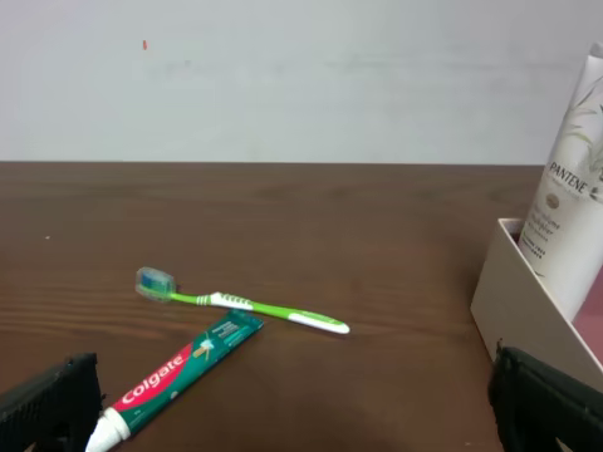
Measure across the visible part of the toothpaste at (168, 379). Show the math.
Real span ≈ 2.1 cm
Opposite edges: (159, 368), (179, 392)
Span in pixels = √((179 − 159)² + (392 − 368)²) = 31 px
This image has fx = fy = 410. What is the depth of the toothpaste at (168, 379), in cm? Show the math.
Distance from the camera = focal length × real span ÷ span in pixels = 410 × 2.1 ÷ 31 = 27.8 cm
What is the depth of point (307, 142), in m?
0.604
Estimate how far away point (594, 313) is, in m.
0.347
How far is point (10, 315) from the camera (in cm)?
34.8
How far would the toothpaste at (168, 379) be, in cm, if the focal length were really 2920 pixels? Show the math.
Distance from the camera = focal length × real span ÷ span in pixels = 2920 × 2.1 ÷ 31 = 197.8 cm
